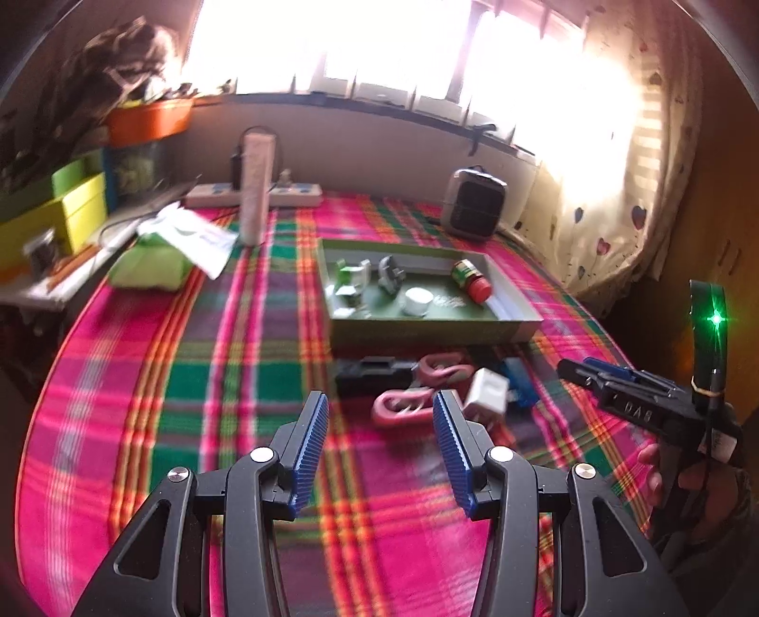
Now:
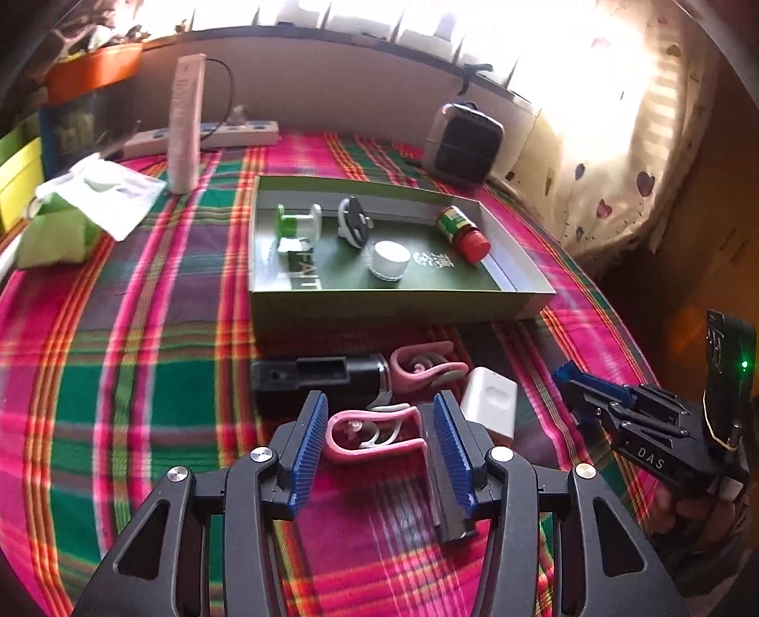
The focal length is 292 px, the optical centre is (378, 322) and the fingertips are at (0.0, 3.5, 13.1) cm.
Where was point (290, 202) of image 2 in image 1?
[345, 258]
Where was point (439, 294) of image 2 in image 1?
[454, 323]
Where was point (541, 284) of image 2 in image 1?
[532, 314]
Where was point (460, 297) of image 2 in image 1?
[469, 325]
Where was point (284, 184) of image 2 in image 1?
[339, 244]
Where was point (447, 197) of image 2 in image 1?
[459, 252]
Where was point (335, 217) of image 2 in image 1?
[376, 270]
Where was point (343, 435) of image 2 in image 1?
[388, 406]
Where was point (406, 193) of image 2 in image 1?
[428, 251]
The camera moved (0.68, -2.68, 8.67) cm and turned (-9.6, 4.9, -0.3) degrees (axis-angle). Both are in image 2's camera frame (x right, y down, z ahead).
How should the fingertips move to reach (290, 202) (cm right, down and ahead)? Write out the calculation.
Same point in image 1: (345, 258)
Lens distortion: too large to triangulate
Depth by eye ≈ 24.0 cm
Right of the camera ≈ -8.0 cm
Down from the camera ≈ -10.9 cm
Offset = (right, down, depth) − fingertips = (-8.0, -10.9, 24.0) − (0.0, 3.5, 13.1) = (-8.0, -14.4, 10.9) cm
Between the fingers? no
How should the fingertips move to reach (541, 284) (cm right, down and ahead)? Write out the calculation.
Same point in image 1: (532, 314)
Lens distortion: noticeable, but triangulation still works here
Corrected for the turn = (532, 314) rotated by (9.6, -4.9, 0.3) degrees = (504, 266)
Parallax in x = 504 − 541 = -37 px
Pixels from centre = 504 − 378 = 126 px
Depth = (focal length × move right − pixels from centre × move ahead) / parallax = (292 × 0.68 − 126 × 8.67) / (-37) = (198.56 − 1092.42) / (-37) = -893.86 / (-37) = 24.2 cm
Right of the camera ≈ 15.3 cm
Down from the camera ≈ -3.6 cm
Offset = (right, down, depth) − fingertips = (15.3, -3.6, 24.2) − (0.0, 3.5, 13.1) = (15.3, -7.1, 11.1) cm
Between the fingers? no
